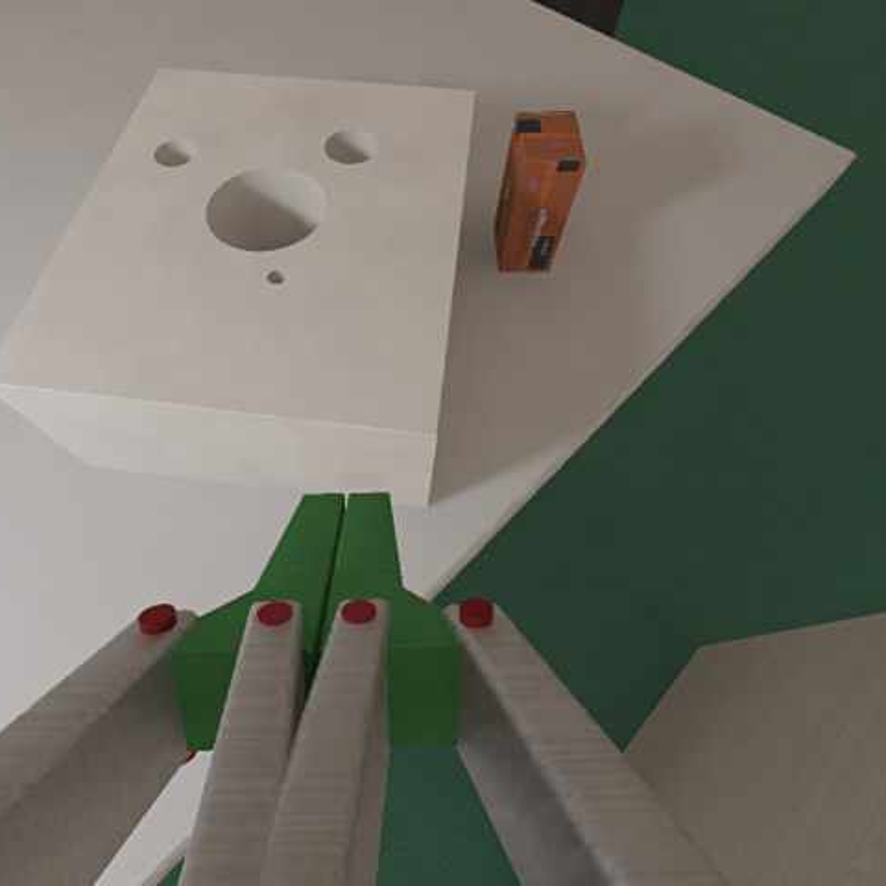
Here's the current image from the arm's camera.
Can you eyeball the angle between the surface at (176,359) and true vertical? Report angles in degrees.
About 90°

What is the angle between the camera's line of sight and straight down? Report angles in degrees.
About 27°

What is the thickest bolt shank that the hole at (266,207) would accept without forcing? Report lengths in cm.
About 5.4 cm

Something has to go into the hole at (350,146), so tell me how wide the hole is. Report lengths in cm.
About 2.6 cm

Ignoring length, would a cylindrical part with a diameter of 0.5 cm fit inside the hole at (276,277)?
Yes

